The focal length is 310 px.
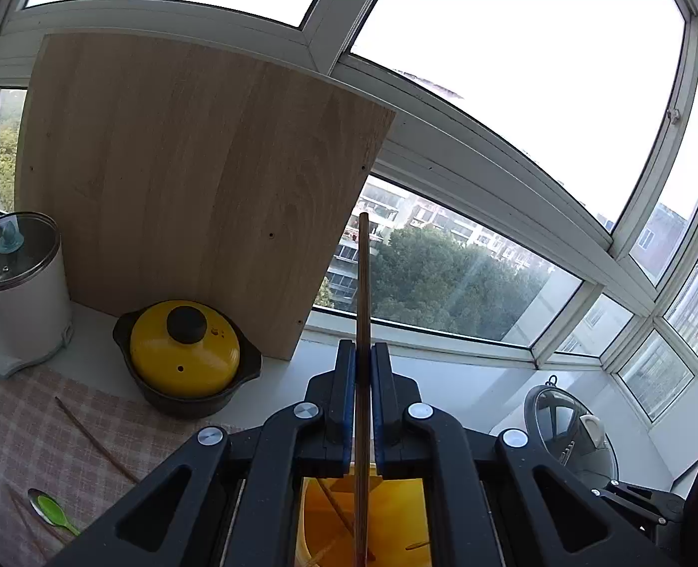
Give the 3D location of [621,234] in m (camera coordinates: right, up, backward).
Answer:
(0.785, 0.133, -0.622)

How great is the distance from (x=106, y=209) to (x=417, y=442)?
1.468 feet

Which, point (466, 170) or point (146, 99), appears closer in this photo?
point (146, 99)

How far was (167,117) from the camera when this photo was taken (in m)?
0.28

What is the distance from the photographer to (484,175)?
0.42 m

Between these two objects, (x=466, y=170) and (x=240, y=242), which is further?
(x=466, y=170)

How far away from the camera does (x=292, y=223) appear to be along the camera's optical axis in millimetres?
387

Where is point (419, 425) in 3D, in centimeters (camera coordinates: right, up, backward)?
(1.9, -3.8, -7.5)

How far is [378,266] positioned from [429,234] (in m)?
0.11

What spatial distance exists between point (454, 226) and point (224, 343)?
45.0 centimetres

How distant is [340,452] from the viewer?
0.07 metres

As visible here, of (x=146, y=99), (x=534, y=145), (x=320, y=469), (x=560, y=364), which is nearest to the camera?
(x=320, y=469)

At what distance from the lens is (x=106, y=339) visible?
1.173ft

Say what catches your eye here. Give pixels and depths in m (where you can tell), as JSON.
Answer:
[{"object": "yellow-lidded black pot", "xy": [187, 351], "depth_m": 0.314}, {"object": "green-handled spoon", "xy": [52, 505]}, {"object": "loose chopstick", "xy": [96, 437]}, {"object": "long wooden chopstick", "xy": [362, 306]}, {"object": "yellow container", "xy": [390, 531], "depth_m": 0.276}, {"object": "large wooden board", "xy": [183, 186], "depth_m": 0.331}]

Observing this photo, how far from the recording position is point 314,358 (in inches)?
21.18

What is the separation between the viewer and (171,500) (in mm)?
51

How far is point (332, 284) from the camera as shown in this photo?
594mm

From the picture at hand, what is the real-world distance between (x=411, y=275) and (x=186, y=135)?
47.4 cm
